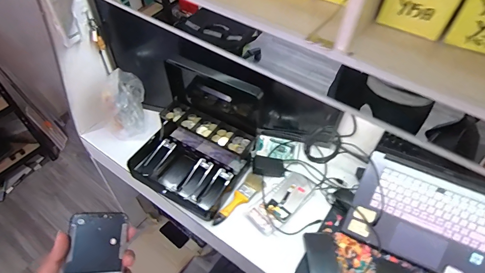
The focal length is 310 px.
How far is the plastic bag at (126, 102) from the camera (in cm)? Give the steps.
Opposite edges: (120, 69), (121, 137)
Real span ≈ 21.7 cm
Span in pixels = √((121 − 120)² + (137 − 69)²) = 68 px
Distance from the camera = focal length × real span / span in pixels = 310 × 21.7 / 68 = 98.9 cm
